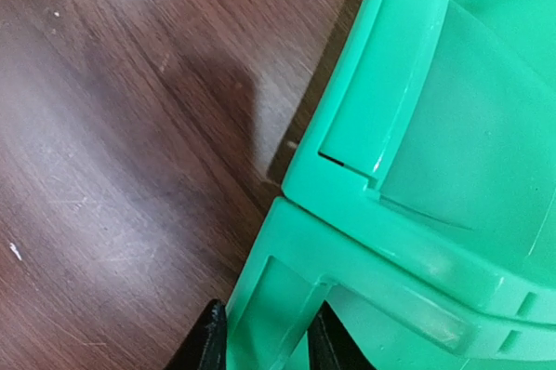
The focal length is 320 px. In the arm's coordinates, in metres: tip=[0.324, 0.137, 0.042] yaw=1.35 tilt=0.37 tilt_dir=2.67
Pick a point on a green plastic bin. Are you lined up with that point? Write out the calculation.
Green plastic bin: at (445, 133)
Where the gripper would land: (268, 316)
Offset right in the image ≈ 0.083 m
Offset up in the image ≈ 0.058 m
Image right, in the arm's axes = (cos(yaw), sin(yaw)) = (cos(1.35), sin(1.35)) = (0.219, 0.976)
Image up, in the arm's axes = (-sin(yaw), cos(yaw)) = (-0.976, 0.219)
Move = offset right * image right + offset up * image up = 0.083 * (0.219, 0.976) + 0.058 * (-0.976, 0.219) = (-0.038, 0.094) m
Target = tip + move = (0.324, 0.137) + (-0.038, 0.094) = (0.286, 0.231) m
Distance to move = sqrt((-0.038)^2 + 0.094^2) = 0.101 m
Lined up (within 0.02 m)? 0.101 >= 0.02, so no
